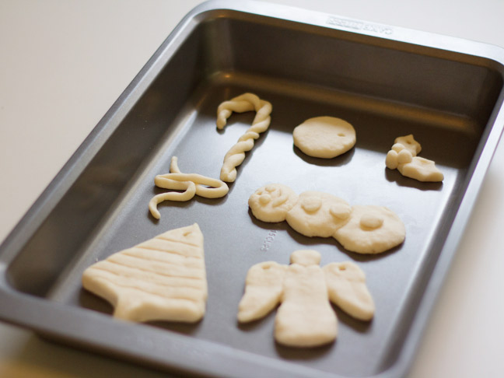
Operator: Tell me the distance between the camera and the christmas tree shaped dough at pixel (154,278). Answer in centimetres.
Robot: 66.1
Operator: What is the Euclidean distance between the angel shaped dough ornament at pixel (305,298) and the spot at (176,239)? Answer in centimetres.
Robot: 10.2
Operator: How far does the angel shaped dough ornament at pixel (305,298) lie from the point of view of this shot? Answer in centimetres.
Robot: 65.0
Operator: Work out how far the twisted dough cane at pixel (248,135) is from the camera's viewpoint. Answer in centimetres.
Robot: 78.4
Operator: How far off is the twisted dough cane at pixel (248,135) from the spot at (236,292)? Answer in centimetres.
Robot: 16.0
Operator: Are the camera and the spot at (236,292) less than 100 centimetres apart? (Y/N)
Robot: Y
